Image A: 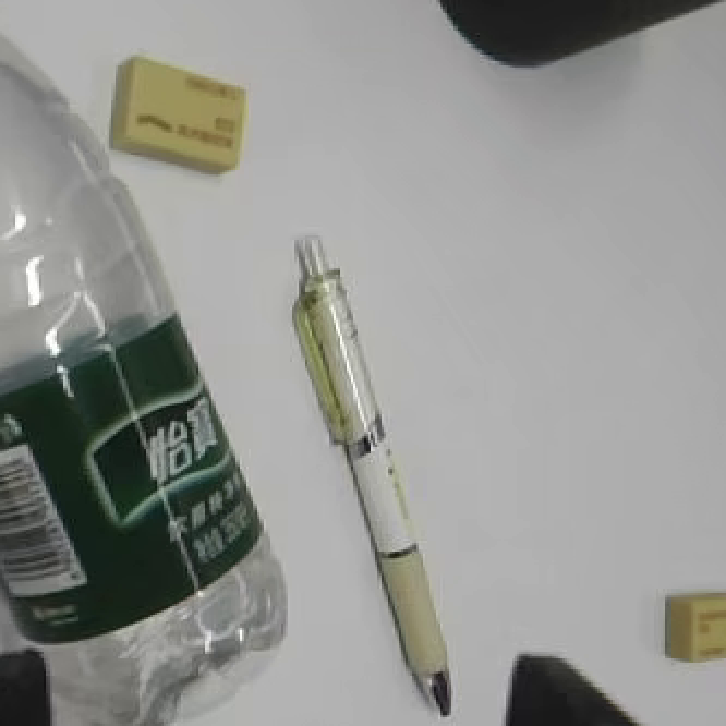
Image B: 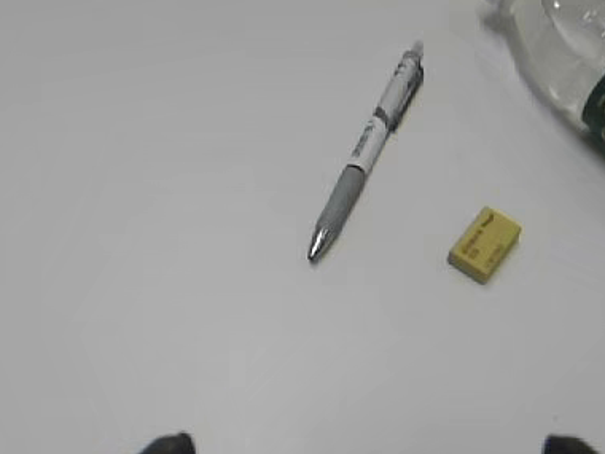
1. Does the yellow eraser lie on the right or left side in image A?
left
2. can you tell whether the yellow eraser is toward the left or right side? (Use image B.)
right
